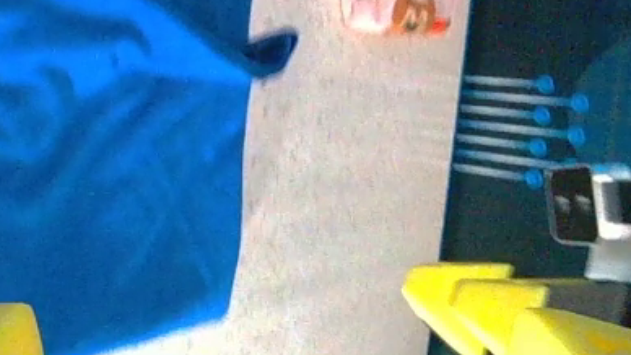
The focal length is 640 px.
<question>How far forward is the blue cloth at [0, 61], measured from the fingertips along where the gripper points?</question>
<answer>Around 17.7 centimeters</answer>
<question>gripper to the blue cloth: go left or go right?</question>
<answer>Left</answer>
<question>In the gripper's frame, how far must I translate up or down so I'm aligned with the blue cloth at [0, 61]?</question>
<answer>Down by 3.2 centimeters</answer>
